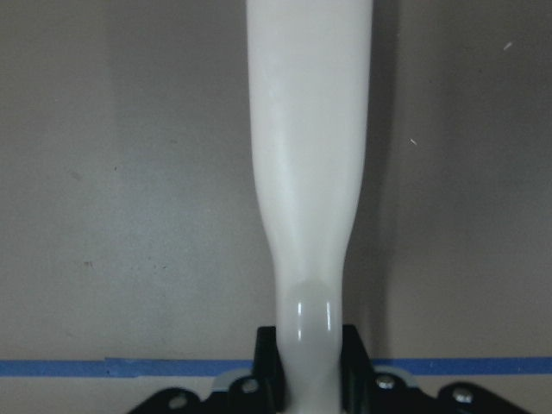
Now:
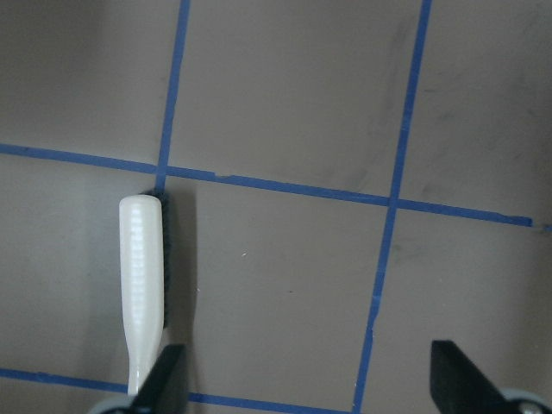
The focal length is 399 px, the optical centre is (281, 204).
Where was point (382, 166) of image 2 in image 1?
out of view
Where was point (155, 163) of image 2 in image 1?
out of view
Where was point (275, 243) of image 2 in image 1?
out of view
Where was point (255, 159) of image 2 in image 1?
out of view
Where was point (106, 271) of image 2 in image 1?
[207, 128]
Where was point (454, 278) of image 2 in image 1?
out of view
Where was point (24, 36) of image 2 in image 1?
out of view
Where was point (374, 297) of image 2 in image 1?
out of view
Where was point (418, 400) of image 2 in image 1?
out of view
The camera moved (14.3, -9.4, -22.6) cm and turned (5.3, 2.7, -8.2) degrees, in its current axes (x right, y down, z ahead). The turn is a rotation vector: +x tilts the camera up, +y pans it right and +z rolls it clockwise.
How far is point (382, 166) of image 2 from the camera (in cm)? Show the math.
Same point in image 1: out of view, so can't triangulate
Estimated depth ≈ 41.7 cm
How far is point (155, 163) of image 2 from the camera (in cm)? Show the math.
Same point in image 1: out of view, so can't triangulate
Estimated depth ≈ 41.1 cm
